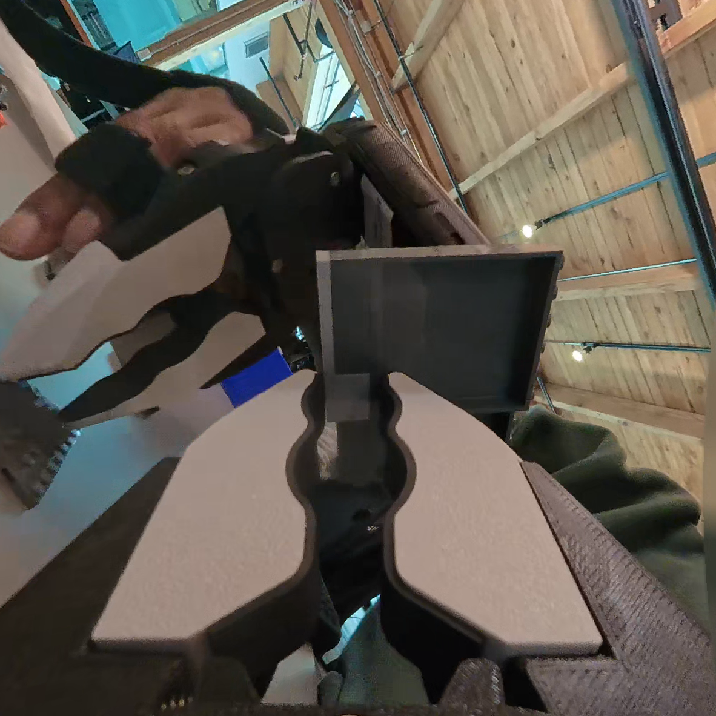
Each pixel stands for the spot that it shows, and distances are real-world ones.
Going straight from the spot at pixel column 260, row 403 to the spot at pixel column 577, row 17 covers 407 cm.
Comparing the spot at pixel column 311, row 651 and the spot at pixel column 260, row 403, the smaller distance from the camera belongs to the spot at pixel column 260, row 403.
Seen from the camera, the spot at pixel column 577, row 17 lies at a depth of 333 cm.
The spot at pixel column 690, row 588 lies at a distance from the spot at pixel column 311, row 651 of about 28 cm.
